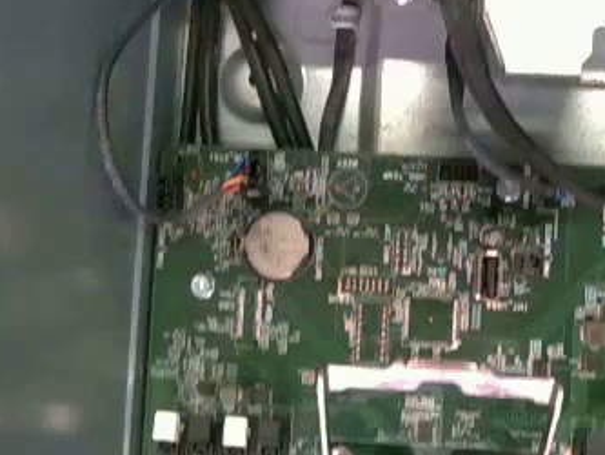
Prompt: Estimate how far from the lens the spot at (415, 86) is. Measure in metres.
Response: The spot at (415, 86) sits about 0.238 metres away.

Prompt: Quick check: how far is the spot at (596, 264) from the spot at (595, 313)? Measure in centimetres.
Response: It comes to 1.5 centimetres.

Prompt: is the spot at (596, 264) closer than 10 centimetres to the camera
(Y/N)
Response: N

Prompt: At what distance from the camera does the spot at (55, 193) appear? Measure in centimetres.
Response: The spot at (55, 193) sits about 18.0 centimetres away.

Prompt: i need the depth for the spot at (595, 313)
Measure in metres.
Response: That's 0.214 metres.

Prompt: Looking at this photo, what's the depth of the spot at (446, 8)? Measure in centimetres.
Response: Its depth is about 15.5 centimetres.

